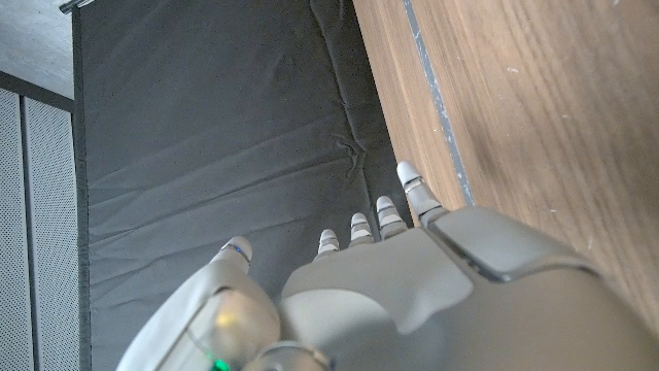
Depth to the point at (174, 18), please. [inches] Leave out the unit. 26.8
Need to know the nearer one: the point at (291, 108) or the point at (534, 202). point at (534, 202)
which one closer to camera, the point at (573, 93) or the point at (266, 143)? point at (573, 93)
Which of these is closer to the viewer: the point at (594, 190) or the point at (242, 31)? point at (594, 190)
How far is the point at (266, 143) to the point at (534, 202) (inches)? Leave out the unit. 20.4
